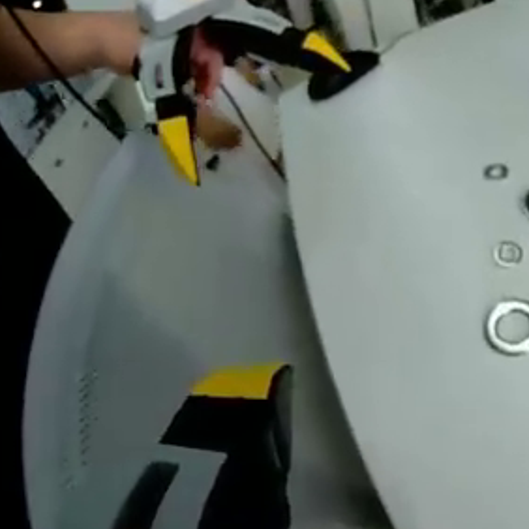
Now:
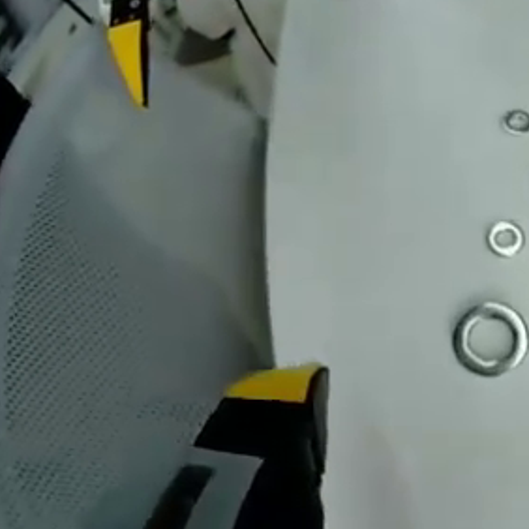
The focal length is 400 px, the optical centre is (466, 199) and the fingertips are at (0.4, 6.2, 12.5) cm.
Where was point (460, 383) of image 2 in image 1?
[494, 367]
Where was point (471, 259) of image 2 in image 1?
[484, 275]
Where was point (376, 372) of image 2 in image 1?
[425, 380]
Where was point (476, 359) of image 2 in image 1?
[505, 344]
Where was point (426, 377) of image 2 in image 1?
[465, 372]
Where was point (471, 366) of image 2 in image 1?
[502, 351]
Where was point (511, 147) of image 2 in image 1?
[495, 190]
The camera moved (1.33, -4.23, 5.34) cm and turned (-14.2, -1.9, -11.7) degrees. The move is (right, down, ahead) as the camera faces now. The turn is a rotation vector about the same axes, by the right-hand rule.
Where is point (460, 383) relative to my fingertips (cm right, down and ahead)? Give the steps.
In image 1: (494, 367)
Lens distortion: large, but it mostly cancels out here
With the camera's turn undone = (494, 367) rotated by (14.2, 1.9, 11.7) degrees = (482, 263)
Disparity in y = 263 − 383 = -120 px
Pixels from centre = 263 − 199 = 64 px
Depth = (focal length × move down − pixels from centre × move ahead) ÷ disparity = (400 × (-4.23) − 64 × 5.34) ÷ (-120) = (-1692 − 341.76) ÷ (-120) = -2033.76 ÷ (-120) = 16.9 cm
Right of the camera ≈ -0.3 cm
Down from the camera ≈ 8.4 cm
Offset = (right, down, depth) − fingertips = (-0.3, 8.4, 16.9) − (0.4, 6.2, 12.5) = (-0.7, 2.2, 4.4) cm
Would closing now pinch that exact spot? no
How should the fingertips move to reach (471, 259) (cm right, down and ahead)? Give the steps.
In image 1: (484, 275)
Lens distortion: small
With the camera's turn undone = (484, 275) rotated by (14.2, 1.9, 11.7) degrees = (491, 179)
Disparity in y = 179 − 259 = -80 px
Pixels from centre = 179 − 199 = -20 px
Depth = (focal length × move down − pixels from centre × move ahead) ÷ disparity = (400 × (-4.23) − (-20) × 5.34) ÷ (-80) = (-1692 − (-106.8)) ÷ (-80) = -1585.2 ÷ (-80) = 19.8 cm
Right of the camera = (x − centre x) × depth ÷ focal length = (471 − 466) × 19.8 ÷ 400 = 0.2 cm
Down from the camera = (y − centre y) × depth ÷ focal length = (259 − 199) × 19.8 ÷ 400 = 3.0 cm
Offset = (right, down, depth) − fingertips = (0.2, 3.0, 19.8) − (0.4, 6.2, 12.5) = (-0.2, -3.2, 7.3) cm
Would closing now pinch that exact spot? no
